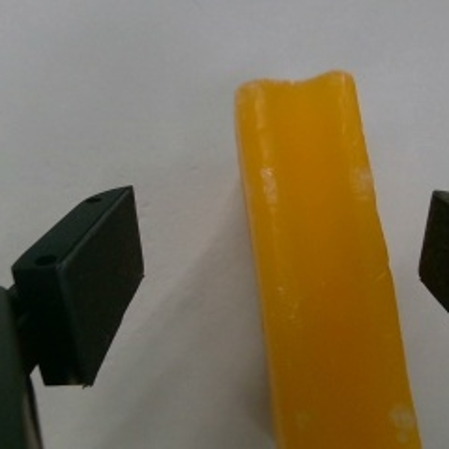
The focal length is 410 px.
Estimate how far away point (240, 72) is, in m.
0.170
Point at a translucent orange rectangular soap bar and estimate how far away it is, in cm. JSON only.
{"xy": [341, 393], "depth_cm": 8.6}
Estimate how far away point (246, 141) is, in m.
0.099
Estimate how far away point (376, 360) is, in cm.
8.7
